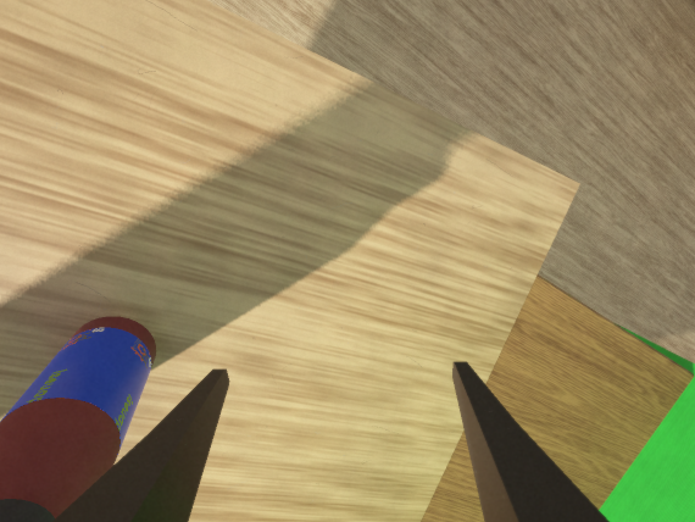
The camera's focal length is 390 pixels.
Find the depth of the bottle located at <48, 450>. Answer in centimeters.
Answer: 15.1
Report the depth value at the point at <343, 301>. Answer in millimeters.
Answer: 279
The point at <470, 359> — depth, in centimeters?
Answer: 32.3
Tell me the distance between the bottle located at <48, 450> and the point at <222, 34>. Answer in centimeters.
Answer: 20.7
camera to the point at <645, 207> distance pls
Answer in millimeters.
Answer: 1491
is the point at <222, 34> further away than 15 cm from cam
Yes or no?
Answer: yes
